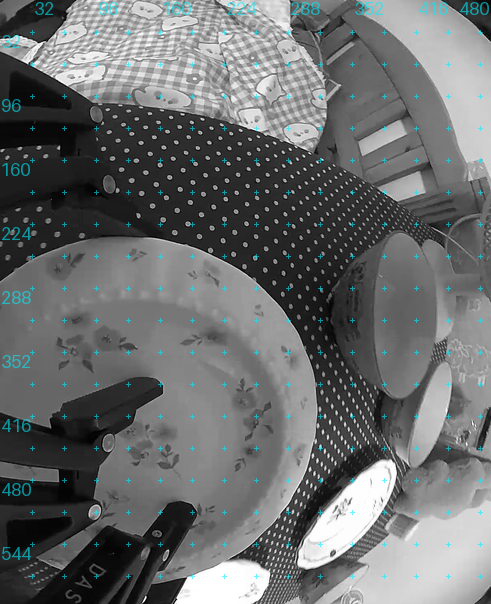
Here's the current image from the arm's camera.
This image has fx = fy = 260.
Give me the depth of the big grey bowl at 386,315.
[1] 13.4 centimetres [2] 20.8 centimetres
[2]
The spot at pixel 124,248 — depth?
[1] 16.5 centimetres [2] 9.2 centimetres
[2]
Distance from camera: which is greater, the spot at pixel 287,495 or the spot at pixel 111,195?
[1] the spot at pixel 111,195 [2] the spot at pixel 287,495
[2]
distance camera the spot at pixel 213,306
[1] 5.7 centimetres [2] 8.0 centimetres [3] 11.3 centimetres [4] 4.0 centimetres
[3]
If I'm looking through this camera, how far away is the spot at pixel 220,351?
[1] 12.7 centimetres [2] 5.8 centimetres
[1]
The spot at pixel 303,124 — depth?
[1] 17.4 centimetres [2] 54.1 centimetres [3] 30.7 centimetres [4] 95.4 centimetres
[2]
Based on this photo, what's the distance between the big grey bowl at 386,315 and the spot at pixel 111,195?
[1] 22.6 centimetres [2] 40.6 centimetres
[1]
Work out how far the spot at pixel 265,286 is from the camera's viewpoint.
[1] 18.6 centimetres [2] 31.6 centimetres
[1]
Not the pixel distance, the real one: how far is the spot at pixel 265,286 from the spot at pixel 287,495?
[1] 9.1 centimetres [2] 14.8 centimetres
[2]
